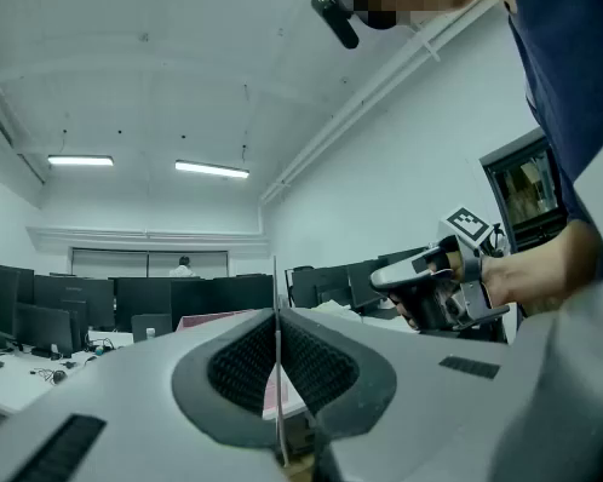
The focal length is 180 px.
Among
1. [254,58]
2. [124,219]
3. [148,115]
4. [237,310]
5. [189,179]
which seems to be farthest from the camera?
[189,179]

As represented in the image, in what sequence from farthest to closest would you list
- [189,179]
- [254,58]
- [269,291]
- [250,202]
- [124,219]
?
1. [250,202]
2. [189,179]
3. [124,219]
4. [254,58]
5. [269,291]

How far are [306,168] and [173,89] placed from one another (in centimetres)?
242.5

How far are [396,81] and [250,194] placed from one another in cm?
358.9

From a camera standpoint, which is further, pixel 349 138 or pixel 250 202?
pixel 250 202

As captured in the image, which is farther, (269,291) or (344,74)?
(344,74)

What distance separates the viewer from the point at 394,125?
1818mm

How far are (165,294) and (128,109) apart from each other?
254.9 centimetres

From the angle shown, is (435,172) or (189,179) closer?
(435,172)

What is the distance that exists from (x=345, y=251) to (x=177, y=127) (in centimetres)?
306.1

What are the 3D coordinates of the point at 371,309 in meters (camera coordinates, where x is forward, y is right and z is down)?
(1.537, 0.606, 0.592)

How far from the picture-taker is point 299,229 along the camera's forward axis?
3347 millimetres

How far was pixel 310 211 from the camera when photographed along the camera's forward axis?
310.4 centimetres

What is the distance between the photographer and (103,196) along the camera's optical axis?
2.21m

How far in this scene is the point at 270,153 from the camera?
3.11 metres

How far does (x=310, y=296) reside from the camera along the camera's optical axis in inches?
58.63

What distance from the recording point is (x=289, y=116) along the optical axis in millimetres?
2341

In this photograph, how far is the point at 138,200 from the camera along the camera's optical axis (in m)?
2.67

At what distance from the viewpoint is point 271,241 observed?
164.71 inches

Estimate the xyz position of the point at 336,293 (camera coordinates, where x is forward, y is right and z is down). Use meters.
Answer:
(1.369, 0.261, 0.395)

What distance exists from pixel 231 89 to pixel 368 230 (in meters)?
2.45

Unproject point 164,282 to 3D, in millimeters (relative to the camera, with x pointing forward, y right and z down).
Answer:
(946, -846, 284)

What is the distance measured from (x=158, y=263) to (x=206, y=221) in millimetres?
1350
